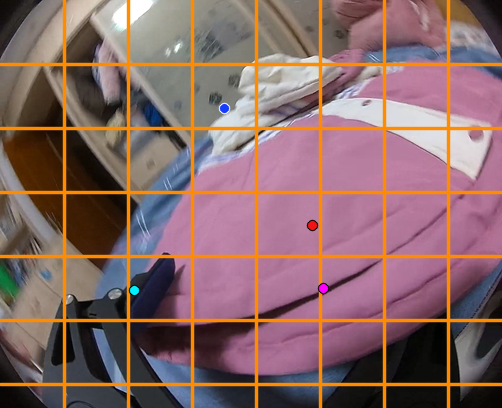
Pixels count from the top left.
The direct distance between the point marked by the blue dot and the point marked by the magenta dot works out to 118.9 cm.
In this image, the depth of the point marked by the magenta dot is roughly 7.1 cm.
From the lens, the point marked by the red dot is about 9.8 cm away.
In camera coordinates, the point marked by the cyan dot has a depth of 7.1 cm.
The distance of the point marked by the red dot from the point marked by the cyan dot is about 9.6 cm.
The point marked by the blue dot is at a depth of 108.4 cm.
